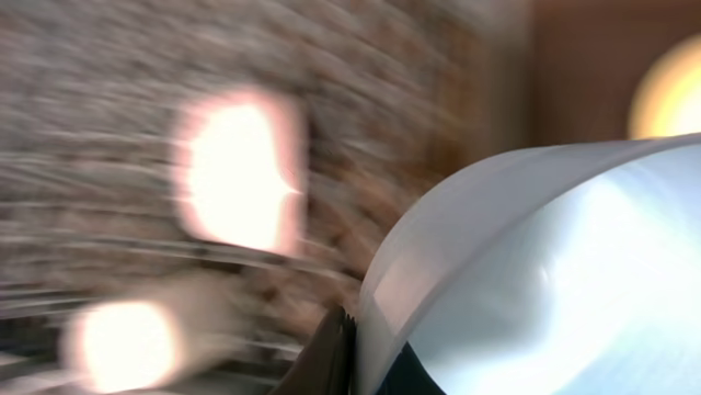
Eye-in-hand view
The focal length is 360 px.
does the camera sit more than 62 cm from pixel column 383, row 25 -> nope
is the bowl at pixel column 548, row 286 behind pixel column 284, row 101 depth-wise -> nope
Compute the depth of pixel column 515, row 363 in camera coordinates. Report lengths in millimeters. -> about 125 mm
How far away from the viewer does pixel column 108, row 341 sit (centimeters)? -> about 22.9 cm
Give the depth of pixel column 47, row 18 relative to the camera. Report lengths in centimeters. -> about 39.8 cm
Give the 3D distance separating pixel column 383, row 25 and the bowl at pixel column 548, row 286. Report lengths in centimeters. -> about 29.7 cm
